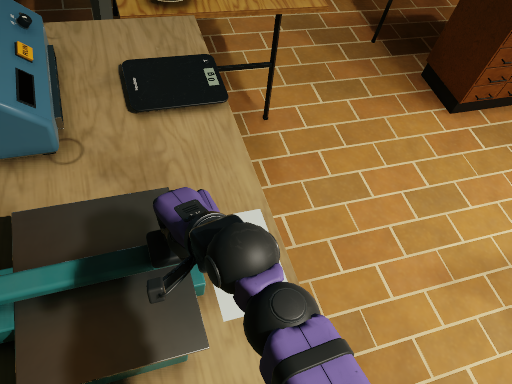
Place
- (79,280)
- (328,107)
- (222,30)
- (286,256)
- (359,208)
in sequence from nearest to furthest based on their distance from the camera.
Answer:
(79,280), (286,256), (359,208), (328,107), (222,30)

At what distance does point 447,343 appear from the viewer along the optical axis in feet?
5.583

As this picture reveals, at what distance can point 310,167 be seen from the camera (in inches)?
83.06

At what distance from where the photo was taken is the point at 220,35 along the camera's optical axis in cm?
259.0

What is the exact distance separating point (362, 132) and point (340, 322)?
1031mm

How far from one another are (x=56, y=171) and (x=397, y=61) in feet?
7.686

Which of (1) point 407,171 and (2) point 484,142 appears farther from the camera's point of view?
(2) point 484,142

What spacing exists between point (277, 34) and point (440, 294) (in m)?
1.247

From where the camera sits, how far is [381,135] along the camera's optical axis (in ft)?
7.579

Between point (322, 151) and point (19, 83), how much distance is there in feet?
5.137

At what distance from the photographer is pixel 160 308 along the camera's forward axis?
2.244 feet

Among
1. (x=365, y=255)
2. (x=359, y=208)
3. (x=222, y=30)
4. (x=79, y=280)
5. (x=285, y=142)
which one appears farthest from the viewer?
(x=222, y=30)

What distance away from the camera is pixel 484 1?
7.038 ft

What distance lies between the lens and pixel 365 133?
7.547 ft

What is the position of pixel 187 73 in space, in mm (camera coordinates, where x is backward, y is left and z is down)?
(-1054, 161, -278)

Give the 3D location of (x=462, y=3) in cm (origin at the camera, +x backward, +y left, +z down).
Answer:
(-227.1, -104.4, -95.3)

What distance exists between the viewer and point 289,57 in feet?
8.429

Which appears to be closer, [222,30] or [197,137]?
[197,137]

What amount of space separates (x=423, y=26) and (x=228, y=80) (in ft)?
4.870

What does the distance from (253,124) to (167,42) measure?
3.611 ft

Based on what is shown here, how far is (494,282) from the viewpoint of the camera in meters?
1.893

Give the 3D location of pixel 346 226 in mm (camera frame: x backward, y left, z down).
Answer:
(-1945, -392, 149)
